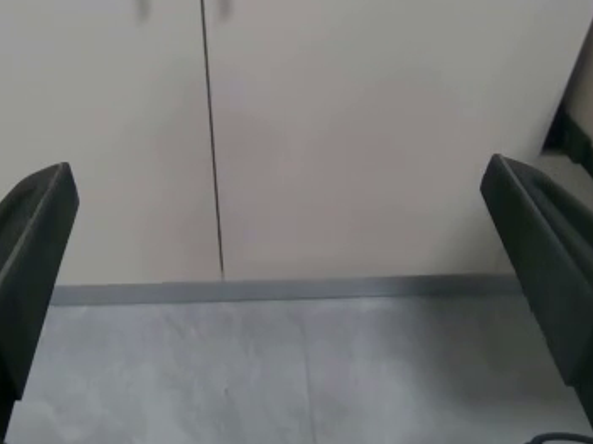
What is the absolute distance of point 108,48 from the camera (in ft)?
1.84

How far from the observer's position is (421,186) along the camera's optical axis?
76.0 centimetres

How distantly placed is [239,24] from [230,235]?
1.056 ft

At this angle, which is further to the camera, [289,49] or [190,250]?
[190,250]

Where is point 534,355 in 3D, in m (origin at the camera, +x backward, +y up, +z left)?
(-0.929, -0.214, -0.379)

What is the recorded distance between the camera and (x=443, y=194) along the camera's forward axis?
2.544ft

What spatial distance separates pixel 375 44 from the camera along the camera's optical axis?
601 mm

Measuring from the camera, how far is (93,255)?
78.4 centimetres

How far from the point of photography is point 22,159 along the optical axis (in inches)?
25.48

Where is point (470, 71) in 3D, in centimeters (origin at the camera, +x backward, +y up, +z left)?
(-63.9, 17.1, -19.5)

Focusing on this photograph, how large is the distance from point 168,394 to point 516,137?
620 millimetres

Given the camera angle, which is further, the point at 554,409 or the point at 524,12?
the point at 554,409

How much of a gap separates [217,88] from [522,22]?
338mm

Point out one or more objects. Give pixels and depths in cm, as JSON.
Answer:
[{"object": "grey floor", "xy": [277, 382], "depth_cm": 87.4}, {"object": "cupboard doors", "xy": [208, 78], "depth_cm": 60.5}]

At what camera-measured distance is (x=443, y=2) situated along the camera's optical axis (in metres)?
0.57

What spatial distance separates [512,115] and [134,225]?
1.675 feet

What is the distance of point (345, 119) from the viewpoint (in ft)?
2.18
